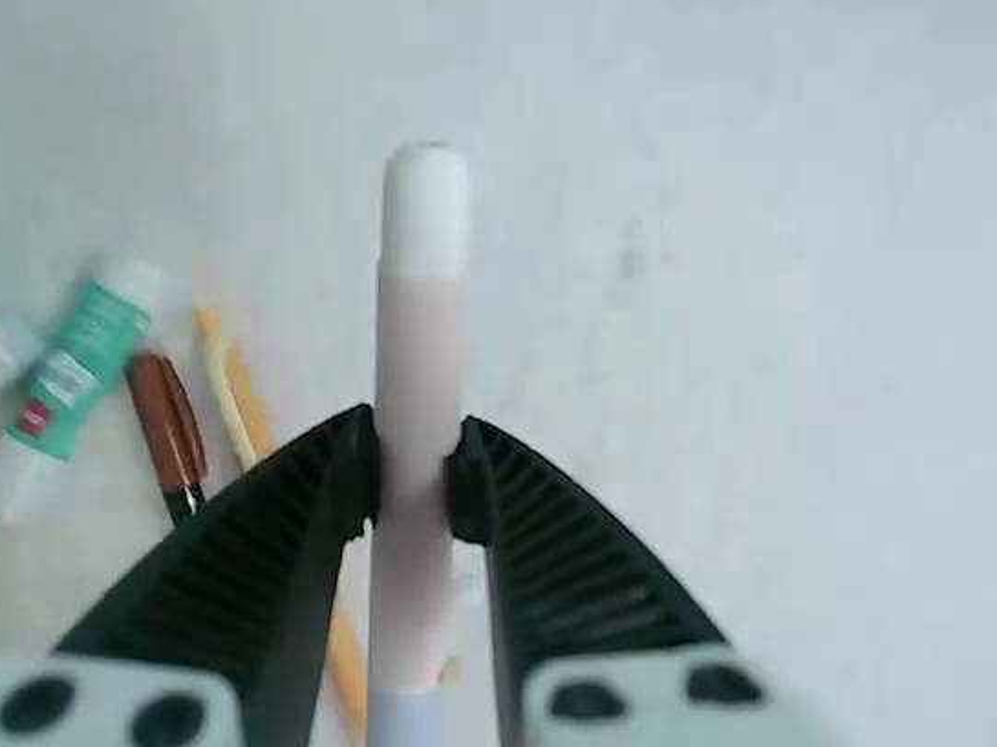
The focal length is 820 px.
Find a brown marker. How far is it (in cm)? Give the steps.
Position in the image: (160, 398)
Opposite edges: (148, 441), (196, 426)
Span in the image = √((196 − 148)² + (441 − 426)²) = 50 px
Actual span ≈ 1.4 cm
Depth = focal length × actual span / span in the image = 820 × 1.4 / 50 = 23.0 cm
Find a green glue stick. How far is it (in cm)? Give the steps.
Position in the image: (99, 335)
Opposite edges: (33, 373), (91, 405)
Span in the image = √((91 − 33)² + (405 − 373)²) = 66 px
Actual span ≈ 1.8 cm
Depth = focal length × actual span / span in the image = 820 × 1.8 / 66 = 22.4 cm
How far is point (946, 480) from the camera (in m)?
0.292
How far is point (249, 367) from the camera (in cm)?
25.9
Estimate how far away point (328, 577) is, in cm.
10.7
